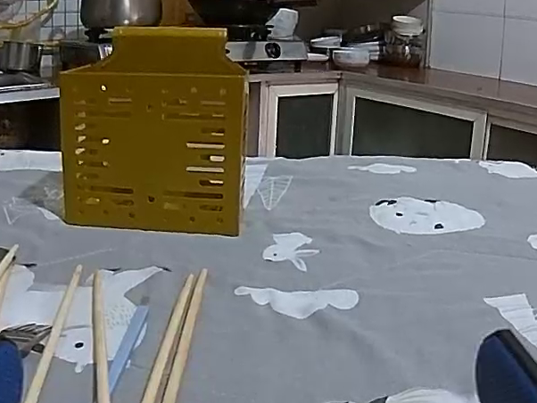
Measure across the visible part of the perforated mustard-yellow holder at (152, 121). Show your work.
Actual size ~ 15.2 cm
Edges: (61, 122), (244, 133)
Size in pixels = sqrt((244 - 61)**2 + (133 - 122)**2) = 183 px
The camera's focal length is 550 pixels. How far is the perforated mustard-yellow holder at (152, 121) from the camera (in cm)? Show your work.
Distance = focal length * actual size / size in pixels = 550 * 15.2 / 183 = 45.7 cm
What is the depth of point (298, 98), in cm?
170.5
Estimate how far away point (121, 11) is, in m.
1.48
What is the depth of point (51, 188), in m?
0.53
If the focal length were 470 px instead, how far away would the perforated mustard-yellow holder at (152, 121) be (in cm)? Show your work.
Distance = focal length * actual size / size in pixels = 470 * 15.2 / 183 = 39.0 cm
